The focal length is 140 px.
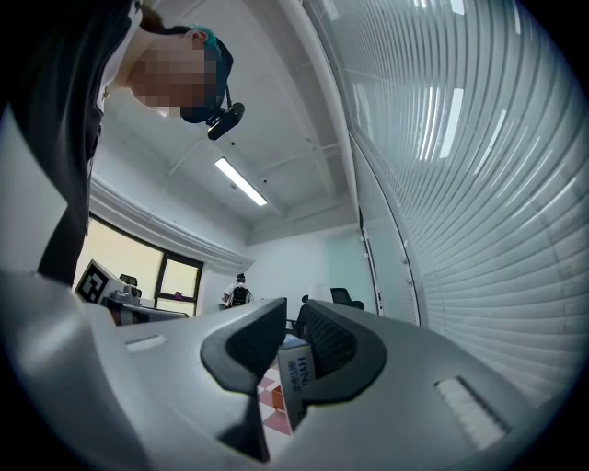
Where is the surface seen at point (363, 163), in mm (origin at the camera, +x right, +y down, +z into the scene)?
(557, -581, 1005)

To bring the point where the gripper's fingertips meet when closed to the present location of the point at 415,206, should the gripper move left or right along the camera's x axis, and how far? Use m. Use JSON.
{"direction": "right", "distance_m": 0.457}

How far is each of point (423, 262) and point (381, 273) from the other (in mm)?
867

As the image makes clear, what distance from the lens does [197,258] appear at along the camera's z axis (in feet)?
9.026

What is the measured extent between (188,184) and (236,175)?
5.119ft

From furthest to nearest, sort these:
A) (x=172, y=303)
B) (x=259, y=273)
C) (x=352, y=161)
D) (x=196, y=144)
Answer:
(x=259, y=273) > (x=172, y=303) > (x=196, y=144) > (x=352, y=161)

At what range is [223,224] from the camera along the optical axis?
336.5 cm

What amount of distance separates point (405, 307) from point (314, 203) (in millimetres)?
3190

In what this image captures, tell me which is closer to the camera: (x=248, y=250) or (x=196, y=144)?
(x=196, y=144)

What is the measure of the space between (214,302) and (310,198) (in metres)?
3.506

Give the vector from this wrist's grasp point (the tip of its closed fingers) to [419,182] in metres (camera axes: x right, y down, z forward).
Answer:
(0.421, -0.224, 0.251)

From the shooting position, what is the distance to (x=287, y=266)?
3.069 meters

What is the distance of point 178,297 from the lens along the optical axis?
2262mm

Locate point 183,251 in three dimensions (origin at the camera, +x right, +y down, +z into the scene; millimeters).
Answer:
(-2353, 377, 2453)

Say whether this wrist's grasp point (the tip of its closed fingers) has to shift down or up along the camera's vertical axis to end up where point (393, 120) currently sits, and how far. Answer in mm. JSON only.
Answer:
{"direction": "up", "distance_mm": 480}

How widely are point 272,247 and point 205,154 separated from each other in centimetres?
258.1

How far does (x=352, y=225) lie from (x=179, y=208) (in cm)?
364.8

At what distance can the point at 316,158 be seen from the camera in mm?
2372

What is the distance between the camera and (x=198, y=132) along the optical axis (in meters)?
1.653

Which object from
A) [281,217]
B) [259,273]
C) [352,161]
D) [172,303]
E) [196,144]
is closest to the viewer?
[352,161]

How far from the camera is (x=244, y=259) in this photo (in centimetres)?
343.5

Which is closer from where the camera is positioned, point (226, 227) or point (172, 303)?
point (172, 303)

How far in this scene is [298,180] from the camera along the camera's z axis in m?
3.028

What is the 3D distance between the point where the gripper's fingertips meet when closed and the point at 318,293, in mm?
636

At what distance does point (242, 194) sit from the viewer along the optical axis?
3213mm

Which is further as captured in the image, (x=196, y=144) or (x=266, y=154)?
(x=266, y=154)

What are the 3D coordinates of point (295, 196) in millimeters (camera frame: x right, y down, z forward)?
(14, -953, 3464)
